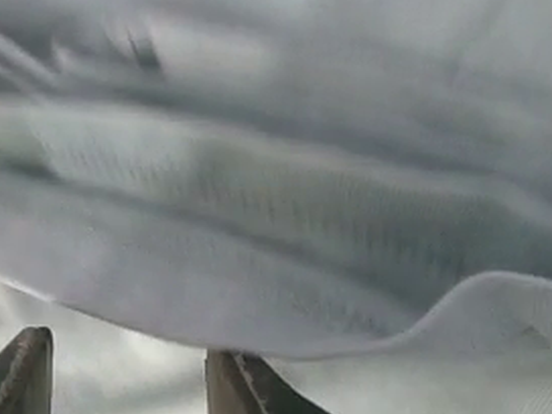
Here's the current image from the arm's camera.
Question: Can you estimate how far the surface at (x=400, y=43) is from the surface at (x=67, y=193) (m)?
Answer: 0.073 meters

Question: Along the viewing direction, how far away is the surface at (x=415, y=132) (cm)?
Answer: 15.6 centimeters

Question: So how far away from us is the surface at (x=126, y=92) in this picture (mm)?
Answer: 167 millimeters

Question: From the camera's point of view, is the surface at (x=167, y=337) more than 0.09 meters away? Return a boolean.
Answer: true

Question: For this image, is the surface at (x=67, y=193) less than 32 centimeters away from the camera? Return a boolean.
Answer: true

